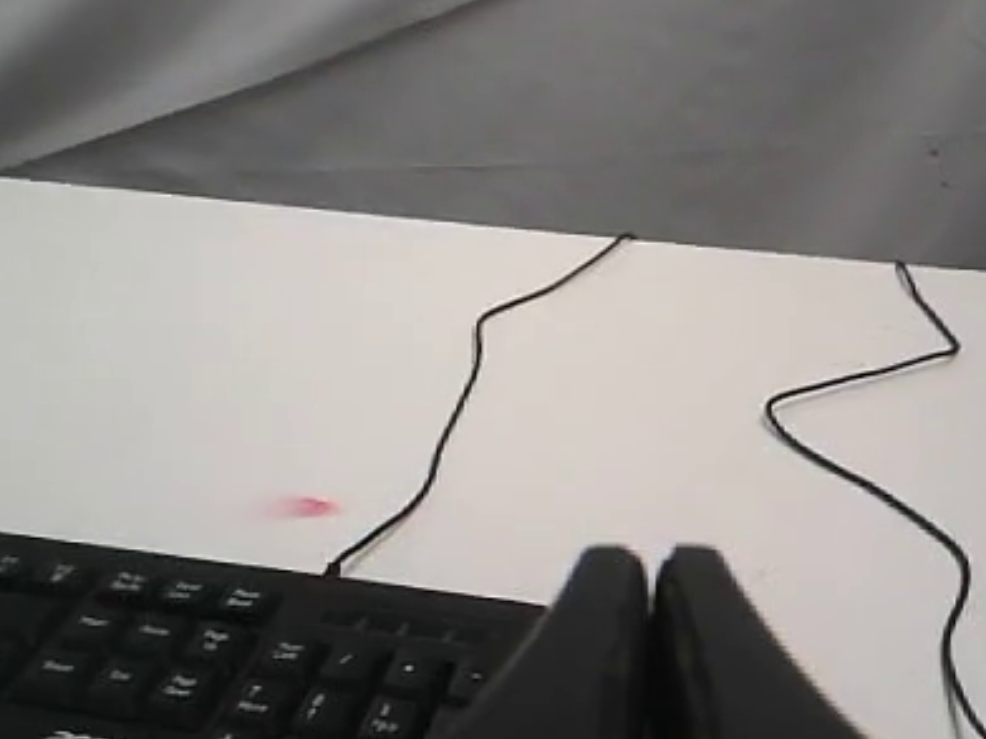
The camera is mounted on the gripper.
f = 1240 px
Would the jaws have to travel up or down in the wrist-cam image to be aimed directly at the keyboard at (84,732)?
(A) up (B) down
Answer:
B
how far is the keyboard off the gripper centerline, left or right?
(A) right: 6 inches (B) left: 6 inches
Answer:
B
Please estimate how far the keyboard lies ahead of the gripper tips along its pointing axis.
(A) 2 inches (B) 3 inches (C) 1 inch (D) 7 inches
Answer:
D
